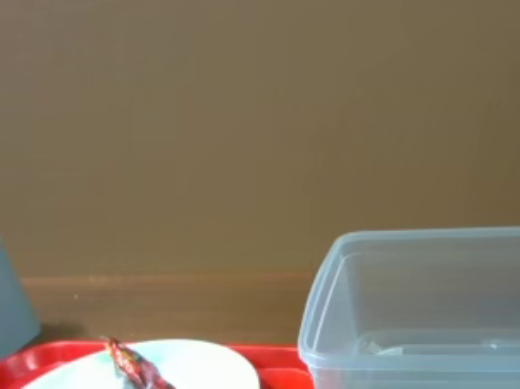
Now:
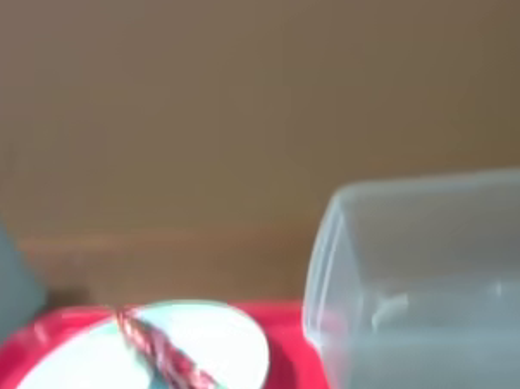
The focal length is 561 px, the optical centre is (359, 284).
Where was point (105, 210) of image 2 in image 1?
[109, 252]
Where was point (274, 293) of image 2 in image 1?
[269, 339]
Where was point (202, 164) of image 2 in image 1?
[209, 213]
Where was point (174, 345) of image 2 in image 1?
[164, 378]
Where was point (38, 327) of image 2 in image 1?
[28, 356]
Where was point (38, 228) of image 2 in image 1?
[40, 265]
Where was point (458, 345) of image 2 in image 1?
[453, 372]
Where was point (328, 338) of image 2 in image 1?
[323, 358]
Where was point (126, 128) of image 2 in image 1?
[140, 173]
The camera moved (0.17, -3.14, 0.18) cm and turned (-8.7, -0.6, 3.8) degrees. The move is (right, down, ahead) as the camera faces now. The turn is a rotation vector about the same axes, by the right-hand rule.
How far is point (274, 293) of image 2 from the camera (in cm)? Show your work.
In image 1: (269, 339)
Lens distortion: small
Corrected for the turn = (269, 339) rotated by (8.7, 0.6, -3.8) degrees = (276, 259)
Disparity in y = 259 - 293 = -34 px
Pixels from centre = 259 - 284 = -25 px
Depth = (focal length * move down - pixels from centre * move ahead) / disparity = (561 * (-3.14) - (-25) * 0.18) / (-34) = (-1761.54 - (-4.5)) / (-34) = -1757.04 / (-34) = 51.7 cm
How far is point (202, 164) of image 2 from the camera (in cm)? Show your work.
In image 1: (209, 213)
Lens distortion: small
Corrected for the turn = (209, 213) rotated by (8.7, 0.6, -3.8) degrees = (204, 135)
Disparity in y = 135 - 164 = -29 px
Pixels from centre = 135 - 284 = -149 px
Depth = (focal length * move down - pixels from centre * move ahead) / disparity = (561 * (-3.14) - (-149) * 0.18) / (-29) = (-1761.54 - (-26.82)) / (-29) = -1734.72 / (-29) = 59.8 cm
